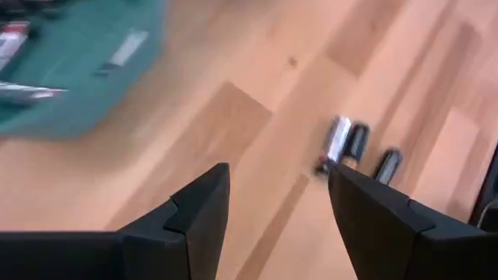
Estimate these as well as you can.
What is the distance between the camera and the silvery battery at <6, 43>? 7.5 inches
how far sideways is the silvery battery at <6, 43> from the tool tip left 7.0 inches
From the camera's perspective on the wrist, up or down to point at the silvery battery at <6, 43>? up
